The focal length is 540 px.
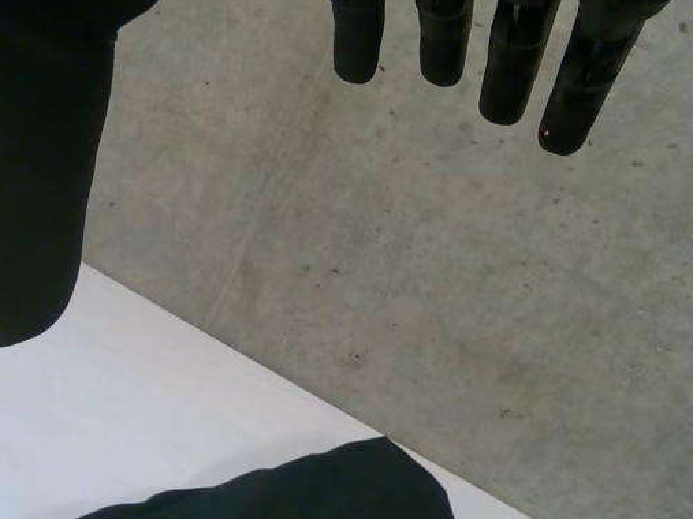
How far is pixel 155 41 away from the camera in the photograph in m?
0.749

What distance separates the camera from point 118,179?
2.564ft

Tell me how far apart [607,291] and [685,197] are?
135 millimetres

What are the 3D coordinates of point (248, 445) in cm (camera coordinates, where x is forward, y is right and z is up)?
(55.5, -10.3, -19.5)

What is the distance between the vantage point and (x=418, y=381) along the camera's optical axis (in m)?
0.708

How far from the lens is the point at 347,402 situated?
73.2cm

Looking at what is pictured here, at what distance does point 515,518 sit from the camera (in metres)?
0.670

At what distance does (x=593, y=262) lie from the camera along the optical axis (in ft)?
2.120

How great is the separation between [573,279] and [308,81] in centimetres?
41.6

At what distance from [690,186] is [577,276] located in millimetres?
157

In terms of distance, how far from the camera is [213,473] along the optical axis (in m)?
0.486

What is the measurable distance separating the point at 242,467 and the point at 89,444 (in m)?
0.143

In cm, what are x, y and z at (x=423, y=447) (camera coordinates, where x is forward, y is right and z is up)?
(71.4, 10.2, -25.1)

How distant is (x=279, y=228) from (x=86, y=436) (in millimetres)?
365

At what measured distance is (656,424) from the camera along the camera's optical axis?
644 mm

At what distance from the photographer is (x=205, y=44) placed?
733 mm

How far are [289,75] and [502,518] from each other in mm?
623

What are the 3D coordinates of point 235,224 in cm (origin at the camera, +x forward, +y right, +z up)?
(74.7, -15.4, 4.8)
